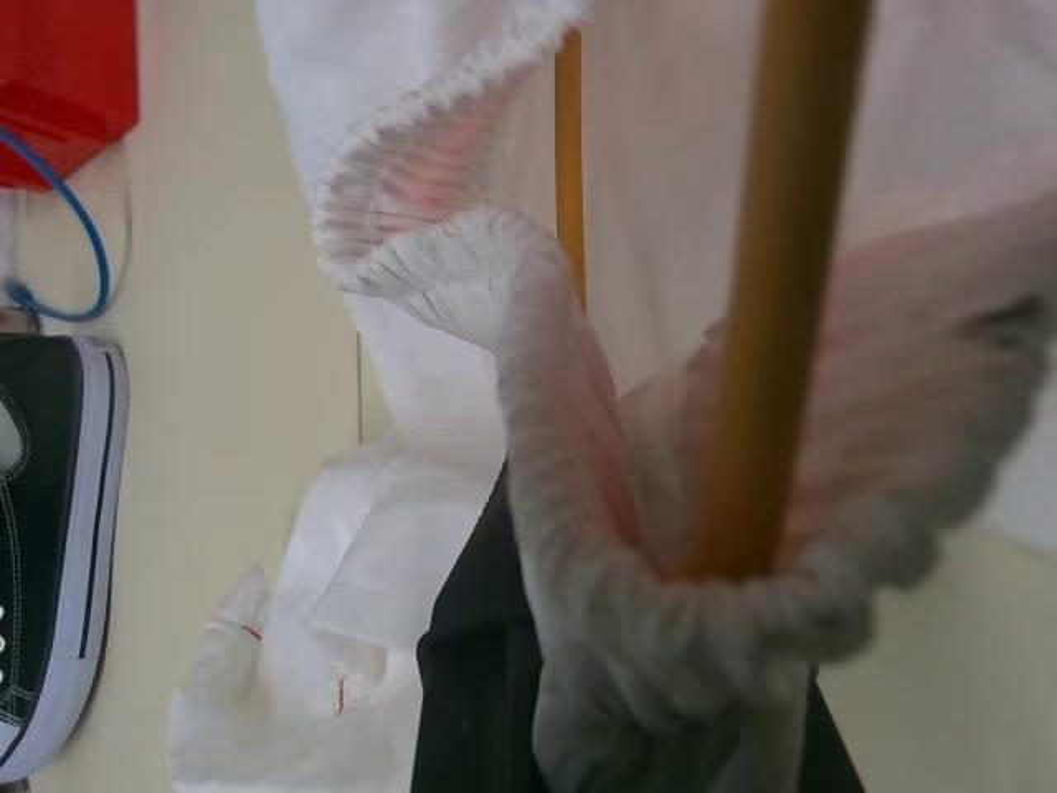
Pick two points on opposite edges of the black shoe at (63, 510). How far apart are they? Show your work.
Real size ≈ 25.6 cm
Edges: (63, 339), (63, 742)
Apparent size = 742 - 339 = 403 px
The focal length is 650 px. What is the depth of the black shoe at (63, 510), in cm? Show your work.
Distance from the camera = focal length · real size / apparent size = 650 · 25.6 / 403 = 41.3 cm
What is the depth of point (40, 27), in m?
0.376
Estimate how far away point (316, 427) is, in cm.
29.4
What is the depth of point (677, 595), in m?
0.064
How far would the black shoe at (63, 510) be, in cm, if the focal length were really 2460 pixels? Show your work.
Distance from the camera = focal length · real size / apparent size = 2460 · 25.6 / 403 = 156.3 cm
